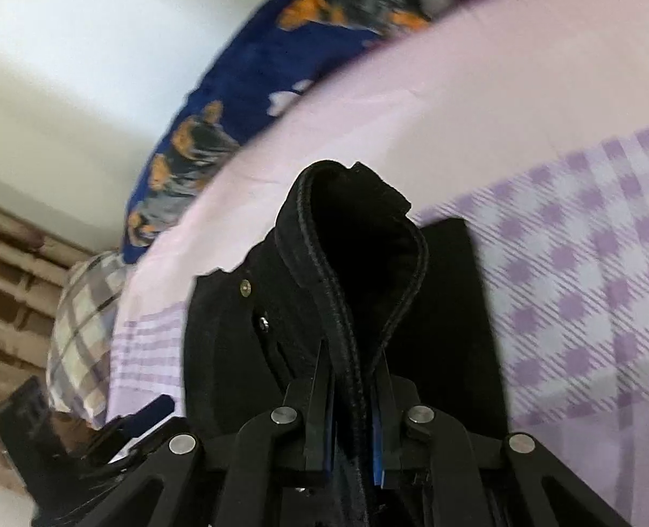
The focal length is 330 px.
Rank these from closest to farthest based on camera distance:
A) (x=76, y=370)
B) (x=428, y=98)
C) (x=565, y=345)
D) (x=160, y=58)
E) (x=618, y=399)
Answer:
(x=618, y=399) < (x=565, y=345) < (x=428, y=98) < (x=160, y=58) < (x=76, y=370)

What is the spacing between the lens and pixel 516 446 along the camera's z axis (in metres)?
0.061

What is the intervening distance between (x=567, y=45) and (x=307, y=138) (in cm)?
27.8

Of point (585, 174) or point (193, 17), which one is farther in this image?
point (193, 17)

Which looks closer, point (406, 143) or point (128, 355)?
point (406, 143)

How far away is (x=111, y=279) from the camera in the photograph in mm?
776

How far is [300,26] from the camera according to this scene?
0.294m

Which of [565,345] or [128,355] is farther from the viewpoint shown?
[128,355]

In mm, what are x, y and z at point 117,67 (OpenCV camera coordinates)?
(-390, -357, 447)

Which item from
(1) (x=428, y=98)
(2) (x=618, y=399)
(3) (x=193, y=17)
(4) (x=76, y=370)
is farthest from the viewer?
(4) (x=76, y=370)

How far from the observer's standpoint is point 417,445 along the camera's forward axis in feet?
0.231

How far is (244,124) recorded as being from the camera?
41.4cm

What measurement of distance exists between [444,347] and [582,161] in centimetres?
13.5

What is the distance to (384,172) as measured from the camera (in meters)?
0.252

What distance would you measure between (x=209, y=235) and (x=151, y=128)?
0.345 meters

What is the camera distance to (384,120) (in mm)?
275

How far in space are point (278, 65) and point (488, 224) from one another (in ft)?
0.985

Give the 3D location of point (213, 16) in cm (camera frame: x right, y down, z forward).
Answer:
(-17.7, -37.5, 38.5)

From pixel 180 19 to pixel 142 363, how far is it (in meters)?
0.563

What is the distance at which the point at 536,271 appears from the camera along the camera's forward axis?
0.146m

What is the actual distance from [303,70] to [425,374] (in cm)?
34.5

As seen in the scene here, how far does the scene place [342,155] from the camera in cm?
29.7

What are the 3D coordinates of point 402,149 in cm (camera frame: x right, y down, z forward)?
(6.0, -8.9, 24.6)
